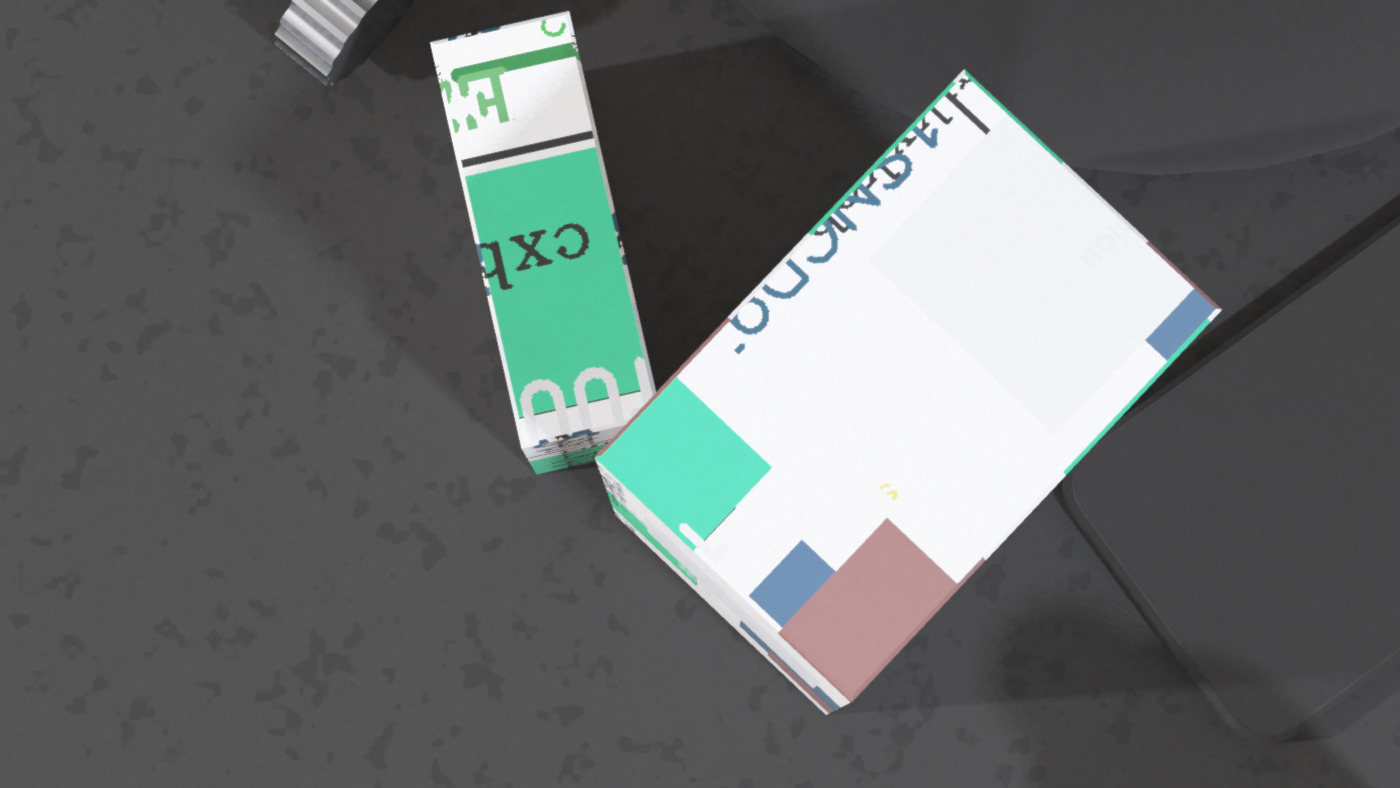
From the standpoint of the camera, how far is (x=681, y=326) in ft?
2.886

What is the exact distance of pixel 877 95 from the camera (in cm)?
86.5

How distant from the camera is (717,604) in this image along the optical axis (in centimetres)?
83.7

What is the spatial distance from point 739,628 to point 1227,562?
0.347 ft

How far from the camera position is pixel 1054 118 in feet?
2.843

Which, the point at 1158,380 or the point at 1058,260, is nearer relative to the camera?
the point at 1058,260

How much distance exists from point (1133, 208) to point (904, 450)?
0.605 ft

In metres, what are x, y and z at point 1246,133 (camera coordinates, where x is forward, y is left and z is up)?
(0.866, -0.116, 0.055)

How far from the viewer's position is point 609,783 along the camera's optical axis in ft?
2.856

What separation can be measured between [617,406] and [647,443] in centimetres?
9.3

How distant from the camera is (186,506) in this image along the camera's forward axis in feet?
2.875

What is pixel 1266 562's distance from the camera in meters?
0.866

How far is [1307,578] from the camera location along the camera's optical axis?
0.866m

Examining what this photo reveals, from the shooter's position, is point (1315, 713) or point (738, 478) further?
point (1315, 713)

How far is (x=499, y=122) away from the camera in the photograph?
81.2cm

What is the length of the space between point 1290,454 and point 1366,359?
0.086ft

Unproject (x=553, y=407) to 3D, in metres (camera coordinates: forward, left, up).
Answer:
(0.806, 0.029, -0.003)

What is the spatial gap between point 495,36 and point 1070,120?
0.432ft

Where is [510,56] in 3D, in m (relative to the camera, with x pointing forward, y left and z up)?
(0.813, 0.038, 0.067)

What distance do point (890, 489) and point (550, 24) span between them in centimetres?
14.9
